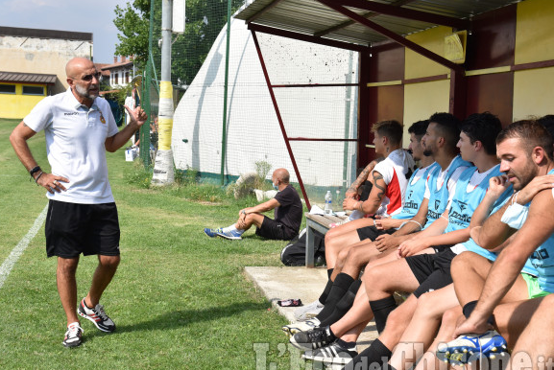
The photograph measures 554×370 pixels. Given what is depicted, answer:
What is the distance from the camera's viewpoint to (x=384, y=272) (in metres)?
3.84

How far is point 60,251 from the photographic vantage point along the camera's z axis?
4441mm

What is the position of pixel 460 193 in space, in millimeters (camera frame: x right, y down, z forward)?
(1161, 52, 4004)

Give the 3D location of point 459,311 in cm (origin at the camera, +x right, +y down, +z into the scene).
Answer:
(88, 61, 305)

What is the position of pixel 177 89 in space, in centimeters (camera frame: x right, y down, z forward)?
(-244, -233, 1533)

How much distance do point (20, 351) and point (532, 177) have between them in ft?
11.0

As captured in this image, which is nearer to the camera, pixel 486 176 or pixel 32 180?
pixel 486 176

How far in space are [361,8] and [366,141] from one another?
287 centimetres

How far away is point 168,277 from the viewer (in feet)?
20.7

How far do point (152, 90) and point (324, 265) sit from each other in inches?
421

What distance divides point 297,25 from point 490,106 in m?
2.82

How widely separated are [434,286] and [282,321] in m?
1.73

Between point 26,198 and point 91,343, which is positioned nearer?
point 91,343

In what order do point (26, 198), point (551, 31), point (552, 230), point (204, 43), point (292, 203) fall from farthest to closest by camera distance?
point (204, 43) → point (26, 198) → point (292, 203) → point (551, 31) → point (552, 230)

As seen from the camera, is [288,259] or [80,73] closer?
[80,73]

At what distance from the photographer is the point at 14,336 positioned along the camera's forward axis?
445 centimetres

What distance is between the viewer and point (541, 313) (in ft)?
8.39

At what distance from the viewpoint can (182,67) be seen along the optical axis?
1500cm

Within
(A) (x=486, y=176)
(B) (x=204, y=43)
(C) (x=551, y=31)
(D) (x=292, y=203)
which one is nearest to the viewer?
(A) (x=486, y=176)

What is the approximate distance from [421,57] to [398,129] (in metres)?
1.89

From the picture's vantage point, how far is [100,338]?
451cm

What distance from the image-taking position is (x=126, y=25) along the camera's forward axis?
31.7 meters

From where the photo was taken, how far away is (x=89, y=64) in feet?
14.8
